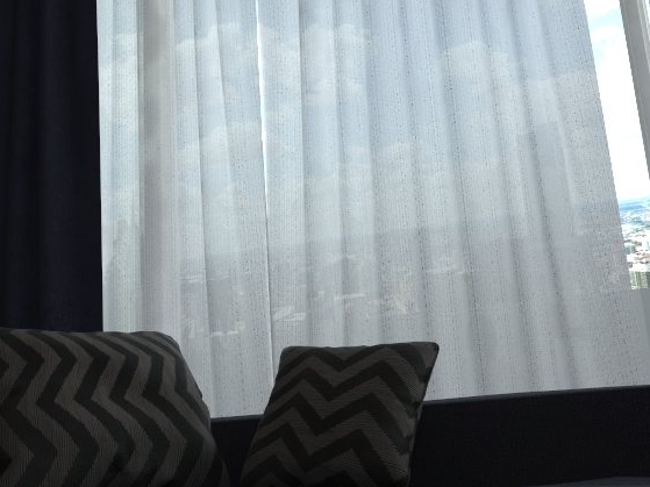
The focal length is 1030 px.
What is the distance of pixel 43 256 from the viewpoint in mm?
3575

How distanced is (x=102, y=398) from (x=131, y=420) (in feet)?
0.28

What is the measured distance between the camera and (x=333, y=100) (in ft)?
11.1

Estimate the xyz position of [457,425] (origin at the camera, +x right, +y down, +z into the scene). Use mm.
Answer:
(297, 403, 2376)

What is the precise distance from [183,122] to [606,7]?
1467 mm

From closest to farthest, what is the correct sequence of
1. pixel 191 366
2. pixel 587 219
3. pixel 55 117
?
pixel 587 219
pixel 191 366
pixel 55 117

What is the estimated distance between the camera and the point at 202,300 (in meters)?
3.45

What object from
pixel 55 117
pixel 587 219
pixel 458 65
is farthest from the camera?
pixel 55 117

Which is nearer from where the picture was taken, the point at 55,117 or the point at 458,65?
the point at 458,65

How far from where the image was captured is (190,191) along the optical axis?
3.51 meters

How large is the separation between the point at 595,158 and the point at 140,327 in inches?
63.2

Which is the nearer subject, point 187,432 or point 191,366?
point 187,432

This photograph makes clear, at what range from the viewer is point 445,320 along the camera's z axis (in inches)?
123

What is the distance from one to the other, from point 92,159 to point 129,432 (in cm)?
150

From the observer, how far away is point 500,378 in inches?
119

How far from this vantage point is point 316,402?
237 centimetres

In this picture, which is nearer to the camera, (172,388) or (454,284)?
(172,388)

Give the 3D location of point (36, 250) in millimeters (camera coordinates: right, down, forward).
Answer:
(-1022, 22, 3689)

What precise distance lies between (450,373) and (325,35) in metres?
1.19

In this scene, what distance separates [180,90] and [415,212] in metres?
0.98

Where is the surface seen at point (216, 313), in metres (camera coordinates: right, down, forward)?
(-0.35, 0.22, 3.36)

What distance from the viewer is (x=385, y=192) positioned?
10.5ft

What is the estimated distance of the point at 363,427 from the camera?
7.46 ft
